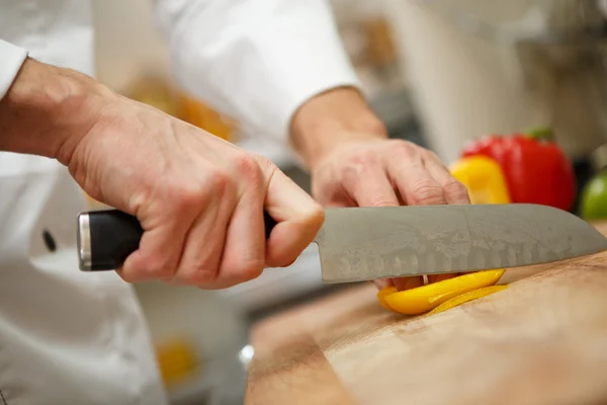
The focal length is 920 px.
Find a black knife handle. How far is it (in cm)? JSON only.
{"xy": [117, 238], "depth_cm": 46.1}
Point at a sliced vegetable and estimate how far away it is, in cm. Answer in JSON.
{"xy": [439, 292], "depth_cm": 53.0}
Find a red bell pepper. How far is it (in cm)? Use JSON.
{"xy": [530, 167], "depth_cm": 81.1}
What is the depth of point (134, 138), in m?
0.456
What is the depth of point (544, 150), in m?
0.832
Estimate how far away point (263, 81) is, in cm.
71.6
